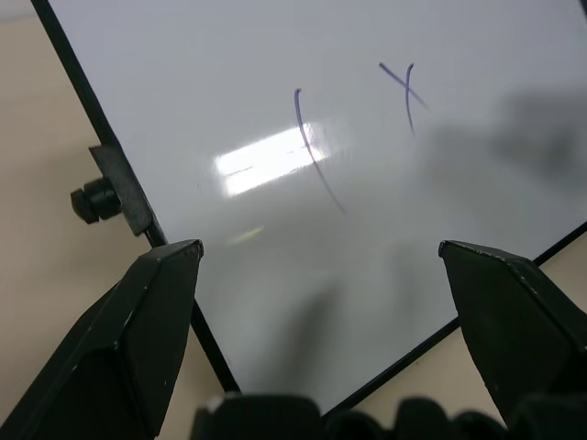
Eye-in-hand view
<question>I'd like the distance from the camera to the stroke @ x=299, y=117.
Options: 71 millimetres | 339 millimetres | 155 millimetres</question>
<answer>155 millimetres</answer>
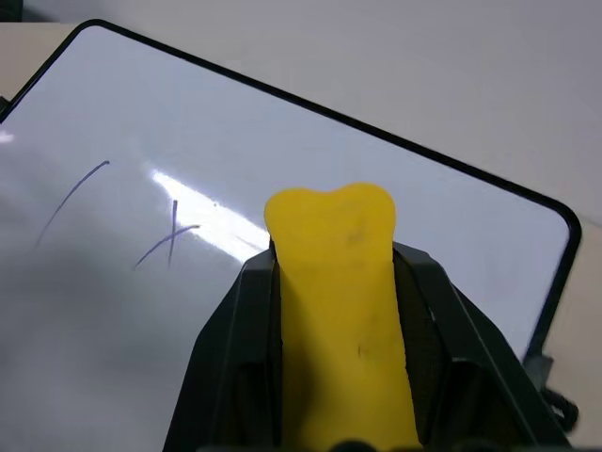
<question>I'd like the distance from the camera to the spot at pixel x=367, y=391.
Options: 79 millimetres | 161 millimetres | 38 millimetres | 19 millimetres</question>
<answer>79 millimetres</answer>
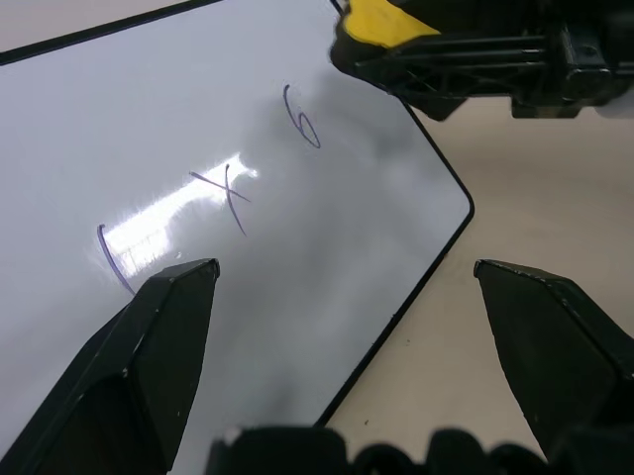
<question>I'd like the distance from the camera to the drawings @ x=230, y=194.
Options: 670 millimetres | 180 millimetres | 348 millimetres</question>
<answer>180 millimetres</answer>
